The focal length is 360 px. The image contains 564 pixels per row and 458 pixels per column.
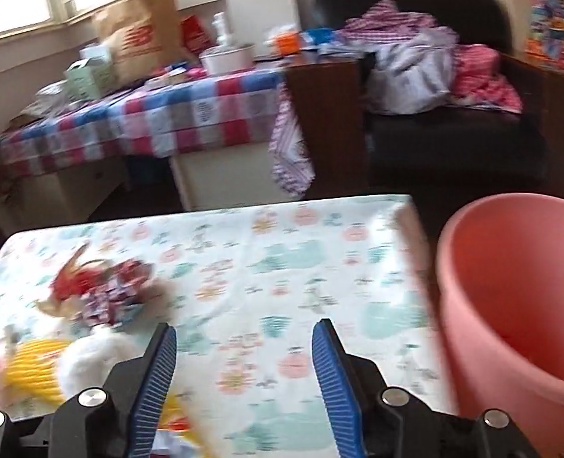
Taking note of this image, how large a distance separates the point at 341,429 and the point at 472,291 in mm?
291

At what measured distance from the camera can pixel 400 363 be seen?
20.9cm

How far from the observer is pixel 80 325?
27.4cm

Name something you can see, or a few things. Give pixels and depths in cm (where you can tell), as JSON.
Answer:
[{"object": "checkered-cloth table", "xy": [156, 123], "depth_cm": 97.8}, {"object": "pink bin", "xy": [555, 314]}, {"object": "black armchair", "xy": [445, 158], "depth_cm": 86.7}]

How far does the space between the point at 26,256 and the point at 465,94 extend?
45.27 inches

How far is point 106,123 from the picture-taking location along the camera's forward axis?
100.4cm

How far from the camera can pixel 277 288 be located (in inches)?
11.46

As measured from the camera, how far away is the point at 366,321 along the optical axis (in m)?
0.246

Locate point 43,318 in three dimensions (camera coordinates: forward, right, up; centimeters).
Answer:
(28.6, -23.2, -8.8)

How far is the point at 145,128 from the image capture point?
0.988 m

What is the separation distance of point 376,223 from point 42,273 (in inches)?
14.73

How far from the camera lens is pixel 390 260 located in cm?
28.9

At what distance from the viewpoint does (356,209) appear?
353 mm

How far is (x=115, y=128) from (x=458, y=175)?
1.024 metres

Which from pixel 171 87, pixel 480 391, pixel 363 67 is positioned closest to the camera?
pixel 480 391

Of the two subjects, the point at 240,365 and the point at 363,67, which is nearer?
the point at 240,365

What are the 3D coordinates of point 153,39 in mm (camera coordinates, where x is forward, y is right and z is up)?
(1167, -473, 737)

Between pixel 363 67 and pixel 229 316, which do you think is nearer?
pixel 229 316
